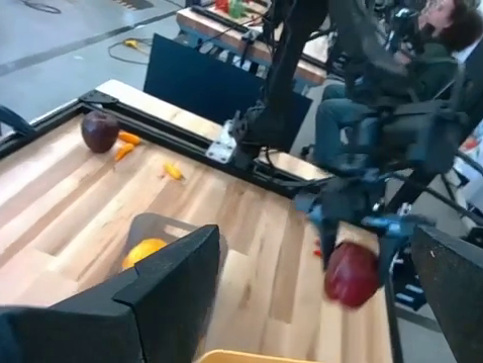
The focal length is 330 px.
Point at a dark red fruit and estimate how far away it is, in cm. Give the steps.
Location: (100, 126)
Opposite edges: (93, 150), (104, 114)
Size in pixels = √((104 - 93)² + (150 - 114)²) = 38 px
Actual size ≈ 7.3 cm
Distance from the camera = focal length × actual size / size in pixels = 330 × 7.3 / 38 = 63.4 cm
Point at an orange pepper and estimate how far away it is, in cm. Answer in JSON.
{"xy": [127, 148], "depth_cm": 67.2}
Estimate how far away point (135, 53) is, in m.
3.035
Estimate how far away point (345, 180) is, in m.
0.403
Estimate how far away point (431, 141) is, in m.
0.341
